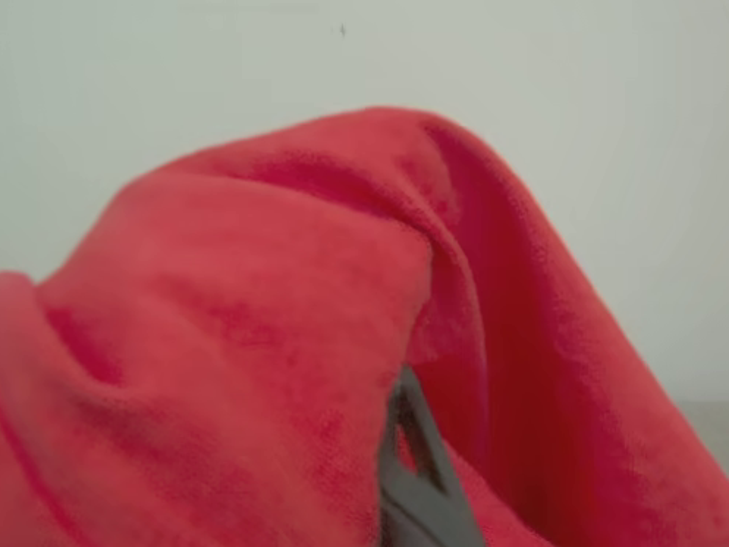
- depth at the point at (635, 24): 58.2 cm
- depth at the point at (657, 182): 62.4 cm
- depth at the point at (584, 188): 62.4 cm
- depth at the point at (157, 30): 57.3 cm
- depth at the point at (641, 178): 62.2 cm
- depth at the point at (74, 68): 57.9 cm
